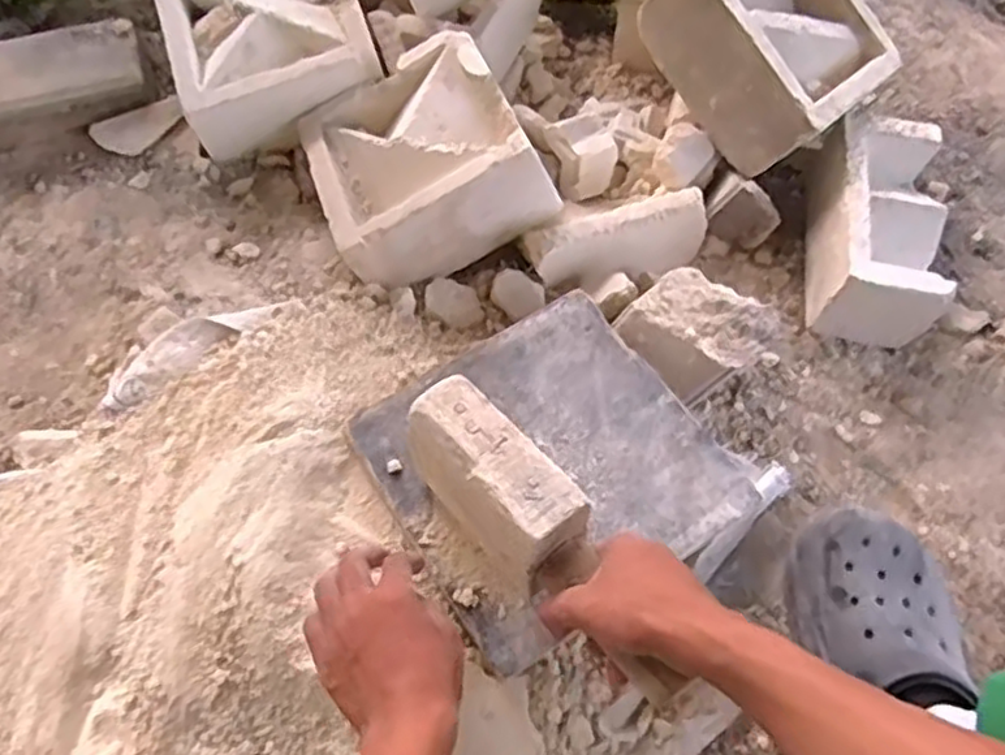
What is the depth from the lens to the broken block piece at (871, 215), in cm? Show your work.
Edges: (880, 116), (880, 347)
Real size parallel to the image plane ~ 22.7 cm
Apparent size = 347 - 116 = 231 px
Focal length ~ 820 px
Distance = focal length * real size / apparent size = 820 * 22.7 / 231 = 80.6 cm
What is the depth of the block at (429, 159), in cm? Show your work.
Edges: (326, 219), (514, 112)
Real size parallel to the image plane ~ 21.4 cm
Apparent size = sqrt((514 - 326)**2 + (219 - 112)**2) = 216 px
Distance = focal length * real size / apparent size = 820 * 21.4 / 216 = 81.2 cm
